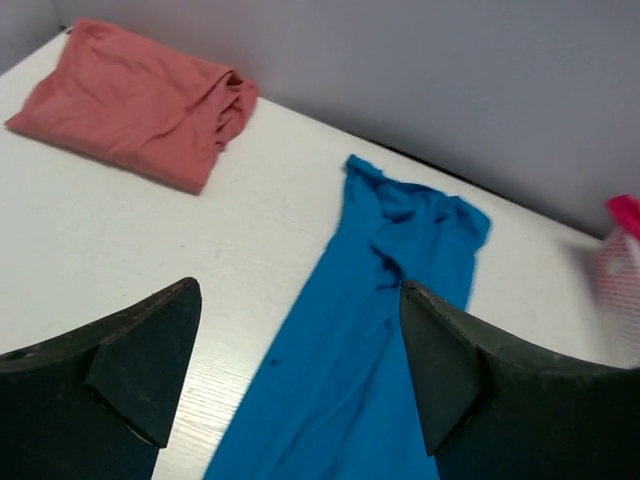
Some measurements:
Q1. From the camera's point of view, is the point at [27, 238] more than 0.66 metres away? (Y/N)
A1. N

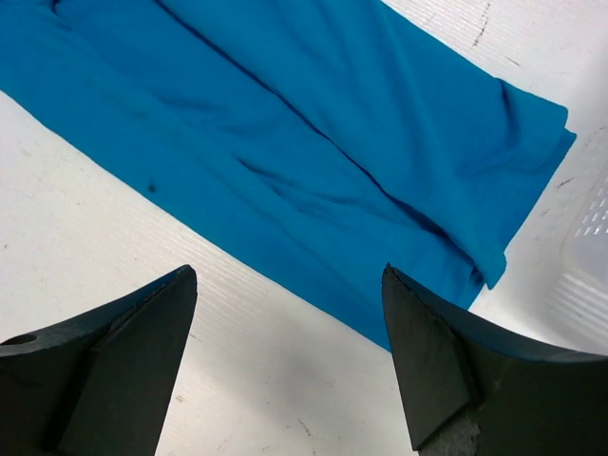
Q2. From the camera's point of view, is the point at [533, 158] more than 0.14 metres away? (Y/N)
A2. Y

